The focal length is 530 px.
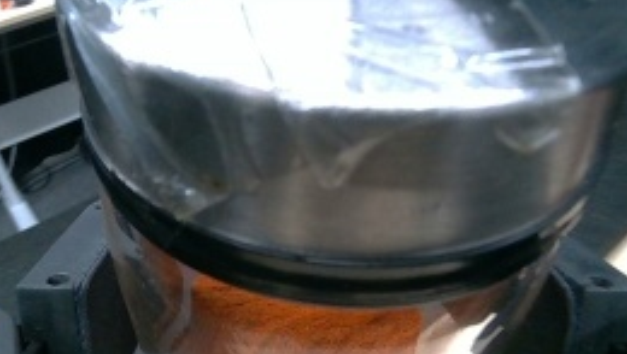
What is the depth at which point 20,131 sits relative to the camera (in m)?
1.745

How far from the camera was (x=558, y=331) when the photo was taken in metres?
0.079

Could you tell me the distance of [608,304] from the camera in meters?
0.076

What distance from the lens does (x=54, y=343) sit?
69 millimetres

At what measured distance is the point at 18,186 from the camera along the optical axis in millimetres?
1932

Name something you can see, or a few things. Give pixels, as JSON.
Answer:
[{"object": "jar", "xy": [326, 311]}]

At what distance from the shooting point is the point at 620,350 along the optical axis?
0.076 meters
